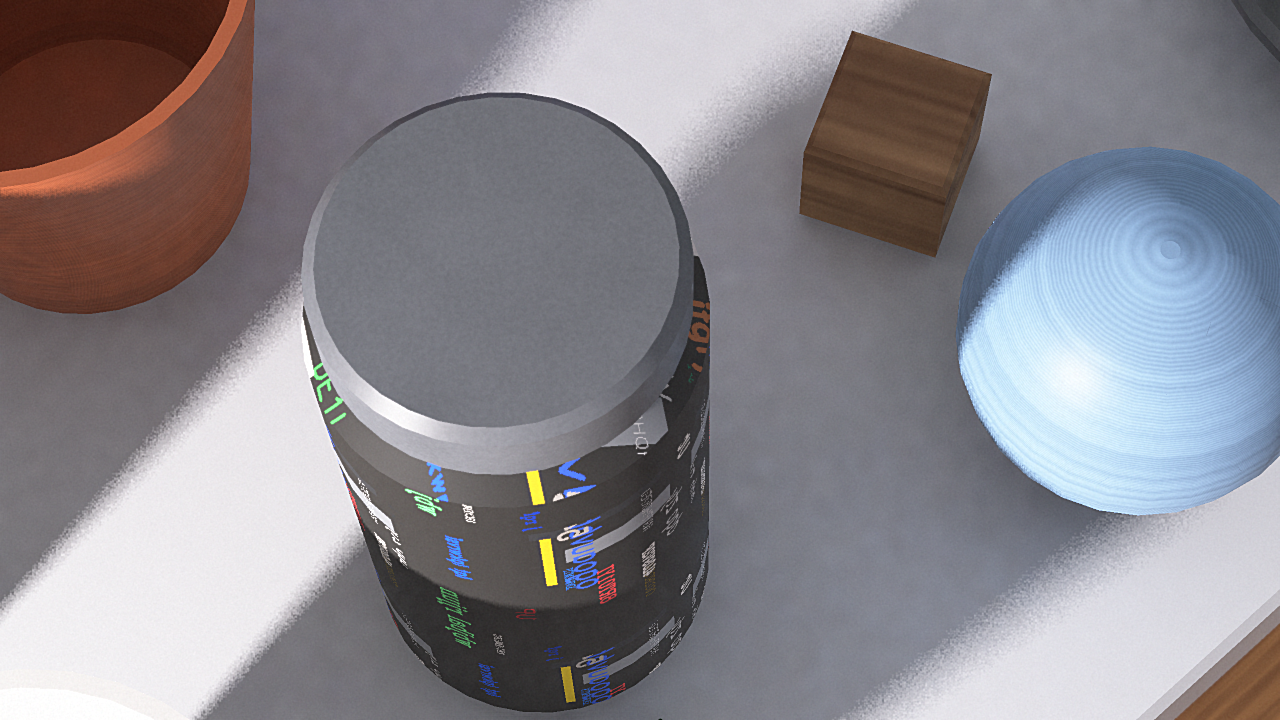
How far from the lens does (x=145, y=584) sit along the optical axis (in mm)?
504

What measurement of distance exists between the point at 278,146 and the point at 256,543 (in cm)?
8.5

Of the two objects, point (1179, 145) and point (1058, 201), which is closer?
point (1058, 201)

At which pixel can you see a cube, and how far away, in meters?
[893,143], 0.506 meters

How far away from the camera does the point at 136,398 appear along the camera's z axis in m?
0.519

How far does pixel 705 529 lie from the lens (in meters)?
0.468

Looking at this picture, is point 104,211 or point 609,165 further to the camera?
point 104,211

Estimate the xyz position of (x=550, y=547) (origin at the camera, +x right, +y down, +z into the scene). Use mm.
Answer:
(-14, 29, 406)

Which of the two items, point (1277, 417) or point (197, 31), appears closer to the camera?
point (1277, 417)

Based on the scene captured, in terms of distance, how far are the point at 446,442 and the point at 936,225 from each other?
16.8 cm

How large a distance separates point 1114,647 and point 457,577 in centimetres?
14.0

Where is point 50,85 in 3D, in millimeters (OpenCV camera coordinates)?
(-120, -56, 543)

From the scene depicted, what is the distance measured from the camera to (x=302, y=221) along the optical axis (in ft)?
1.752

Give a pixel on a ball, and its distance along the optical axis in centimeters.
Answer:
[1129,330], 45.2 centimeters

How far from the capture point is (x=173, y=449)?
515 mm

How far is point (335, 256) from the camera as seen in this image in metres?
0.383

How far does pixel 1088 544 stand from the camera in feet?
1.651

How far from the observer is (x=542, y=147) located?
15.32 inches
